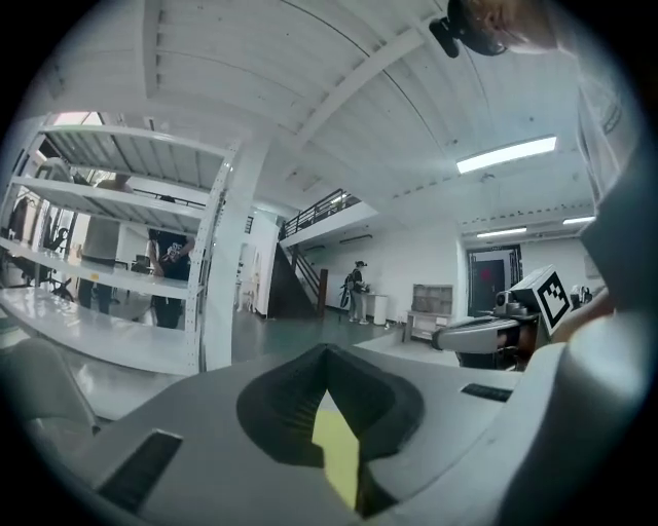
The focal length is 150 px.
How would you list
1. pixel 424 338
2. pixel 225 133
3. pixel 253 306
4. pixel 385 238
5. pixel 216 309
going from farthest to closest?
pixel 385 238 > pixel 253 306 > pixel 424 338 > pixel 225 133 > pixel 216 309

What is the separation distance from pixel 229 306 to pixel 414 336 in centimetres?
373.2

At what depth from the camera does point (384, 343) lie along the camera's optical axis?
8.692 feet

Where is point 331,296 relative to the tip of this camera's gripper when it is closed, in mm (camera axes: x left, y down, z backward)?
(-64, 1167, -5285)

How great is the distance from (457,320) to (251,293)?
4.76m

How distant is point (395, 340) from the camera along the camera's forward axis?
114.41 inches

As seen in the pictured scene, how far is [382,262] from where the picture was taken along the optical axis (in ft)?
13.62

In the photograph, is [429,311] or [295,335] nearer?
[295,335]

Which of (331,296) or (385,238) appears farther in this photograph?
(331,296)

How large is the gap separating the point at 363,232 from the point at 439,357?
12.326 feet

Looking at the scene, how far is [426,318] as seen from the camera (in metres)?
3.04

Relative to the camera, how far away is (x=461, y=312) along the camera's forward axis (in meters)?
2.88

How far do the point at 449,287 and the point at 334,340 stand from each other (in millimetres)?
2580

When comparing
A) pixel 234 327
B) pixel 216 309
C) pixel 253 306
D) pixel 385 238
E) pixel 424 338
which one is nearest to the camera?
pixel 216 309

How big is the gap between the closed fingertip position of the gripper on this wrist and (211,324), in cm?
136.2

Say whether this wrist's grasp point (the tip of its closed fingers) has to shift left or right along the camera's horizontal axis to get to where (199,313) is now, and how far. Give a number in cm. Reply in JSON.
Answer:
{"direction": "left", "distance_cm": 111.0}

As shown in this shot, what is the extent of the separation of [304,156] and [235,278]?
1.65 metres

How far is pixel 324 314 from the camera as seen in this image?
4.29 meters

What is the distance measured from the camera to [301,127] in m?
1.52

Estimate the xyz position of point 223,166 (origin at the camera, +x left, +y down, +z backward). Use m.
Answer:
(0.640, -0.577, -0.742)

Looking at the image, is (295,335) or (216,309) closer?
(216,309)

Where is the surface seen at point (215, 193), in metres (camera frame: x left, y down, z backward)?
(0.649, -0.390, -0.722)

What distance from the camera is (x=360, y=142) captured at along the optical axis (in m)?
1.68

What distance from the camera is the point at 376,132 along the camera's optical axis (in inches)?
58.37

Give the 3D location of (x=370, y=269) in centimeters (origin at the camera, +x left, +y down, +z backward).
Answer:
(-119.8, 22.4, -442.0)

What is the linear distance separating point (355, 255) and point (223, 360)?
14.451 ft

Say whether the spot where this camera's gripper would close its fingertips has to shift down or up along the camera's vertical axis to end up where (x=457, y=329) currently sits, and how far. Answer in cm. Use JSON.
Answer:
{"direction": "down", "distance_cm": 3.1}
